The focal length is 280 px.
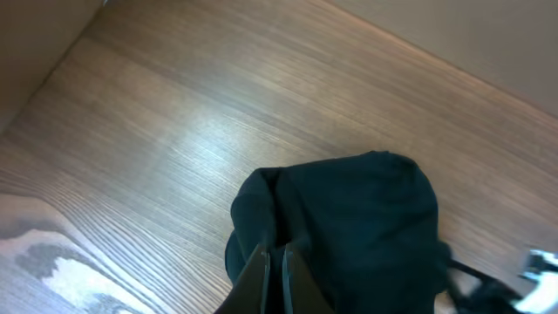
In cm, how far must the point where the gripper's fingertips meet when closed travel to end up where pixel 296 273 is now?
2.5

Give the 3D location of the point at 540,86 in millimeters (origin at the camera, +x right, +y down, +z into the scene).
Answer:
(407, -111, 437)

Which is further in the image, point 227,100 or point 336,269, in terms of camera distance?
point 227,100

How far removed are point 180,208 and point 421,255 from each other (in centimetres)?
37.0

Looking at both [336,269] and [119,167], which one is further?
[119,167]

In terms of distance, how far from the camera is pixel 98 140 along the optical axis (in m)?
0.48

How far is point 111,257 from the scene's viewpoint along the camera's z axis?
1.443 ft

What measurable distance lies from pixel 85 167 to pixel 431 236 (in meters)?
0.56

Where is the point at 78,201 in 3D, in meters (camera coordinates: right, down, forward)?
(-0.329, 0.071, 0.458)

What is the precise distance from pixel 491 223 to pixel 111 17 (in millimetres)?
747

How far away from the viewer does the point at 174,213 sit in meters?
0.45

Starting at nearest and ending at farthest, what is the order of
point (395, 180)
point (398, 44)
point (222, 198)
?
1. point (395, 180)
2. point (222, 198)
3. point (398, 44)

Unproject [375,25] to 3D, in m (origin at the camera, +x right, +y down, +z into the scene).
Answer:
(0.174, -0.239, 0.508)

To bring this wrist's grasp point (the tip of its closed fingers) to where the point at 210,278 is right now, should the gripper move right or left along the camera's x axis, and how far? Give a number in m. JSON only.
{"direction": "left", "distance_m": 0.104}

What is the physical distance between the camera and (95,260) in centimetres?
44.0

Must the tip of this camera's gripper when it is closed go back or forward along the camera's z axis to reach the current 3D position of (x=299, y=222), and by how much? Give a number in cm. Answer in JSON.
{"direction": "forward", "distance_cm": 29.2}

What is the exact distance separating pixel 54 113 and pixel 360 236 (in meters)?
0.55

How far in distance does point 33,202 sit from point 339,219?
0.49 meters

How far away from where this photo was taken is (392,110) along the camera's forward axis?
0.48 m

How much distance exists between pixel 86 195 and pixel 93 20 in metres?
0.33

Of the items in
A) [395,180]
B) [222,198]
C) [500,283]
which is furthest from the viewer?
[222,198]

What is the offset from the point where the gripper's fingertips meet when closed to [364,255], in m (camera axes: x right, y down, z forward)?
(0.120, 0.103, 0.300)

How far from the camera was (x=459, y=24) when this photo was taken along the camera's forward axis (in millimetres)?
418

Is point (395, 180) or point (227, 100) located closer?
point (395, 180)

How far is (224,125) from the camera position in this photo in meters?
0.48

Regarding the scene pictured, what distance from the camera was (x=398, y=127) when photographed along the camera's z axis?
471 millimetres

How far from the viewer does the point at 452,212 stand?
0.44 metres
